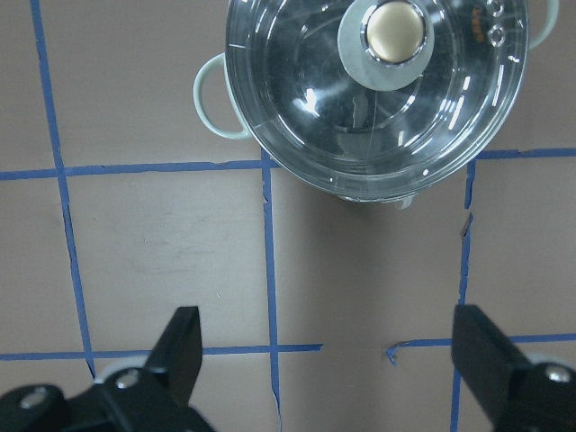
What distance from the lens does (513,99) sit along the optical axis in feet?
1.119

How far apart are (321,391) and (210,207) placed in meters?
0.280

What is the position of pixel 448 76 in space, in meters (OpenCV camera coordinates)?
(0.144, -0.129, 0.394)

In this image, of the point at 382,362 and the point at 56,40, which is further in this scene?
the point at 382,362

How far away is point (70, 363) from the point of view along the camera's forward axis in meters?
0.539

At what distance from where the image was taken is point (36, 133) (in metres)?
0.476

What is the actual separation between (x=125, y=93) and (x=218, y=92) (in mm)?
103

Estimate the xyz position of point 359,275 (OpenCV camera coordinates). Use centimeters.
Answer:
(7.9, 7.5, 51.7)

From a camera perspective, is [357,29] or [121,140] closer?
[357,29]

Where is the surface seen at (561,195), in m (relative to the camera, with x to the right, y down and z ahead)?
(0.315, -0.022, 0.498)

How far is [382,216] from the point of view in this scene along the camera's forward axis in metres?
0.501

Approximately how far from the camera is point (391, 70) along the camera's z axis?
11.69 inches

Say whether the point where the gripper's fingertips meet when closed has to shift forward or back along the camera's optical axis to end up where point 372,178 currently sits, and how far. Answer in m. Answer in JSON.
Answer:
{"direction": "forward", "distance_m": 0.213}

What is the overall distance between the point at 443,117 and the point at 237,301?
31.7 cm

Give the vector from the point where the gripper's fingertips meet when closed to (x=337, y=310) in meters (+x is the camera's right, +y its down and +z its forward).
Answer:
(0.040, 0.082, 0.367)

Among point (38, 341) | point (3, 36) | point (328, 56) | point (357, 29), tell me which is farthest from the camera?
point (38, 341)

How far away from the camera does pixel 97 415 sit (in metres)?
0.092

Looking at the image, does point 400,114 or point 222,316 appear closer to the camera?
point 400,114

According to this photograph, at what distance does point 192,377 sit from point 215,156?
375 mm

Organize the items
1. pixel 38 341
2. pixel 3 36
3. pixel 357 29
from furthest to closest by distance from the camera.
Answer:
pixel 38 341 → pixel 3 36 → pixel 357 29

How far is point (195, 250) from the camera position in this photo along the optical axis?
508 mm

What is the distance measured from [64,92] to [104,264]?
7.98 inches

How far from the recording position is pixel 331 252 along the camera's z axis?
510 millimetres

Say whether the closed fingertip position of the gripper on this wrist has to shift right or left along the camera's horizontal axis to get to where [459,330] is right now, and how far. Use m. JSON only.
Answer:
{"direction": "right", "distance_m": 0.043}

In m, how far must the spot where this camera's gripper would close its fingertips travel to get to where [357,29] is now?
0.216

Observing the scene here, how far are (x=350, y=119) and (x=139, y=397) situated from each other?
1.231 feet

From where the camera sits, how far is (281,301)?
1.714ft
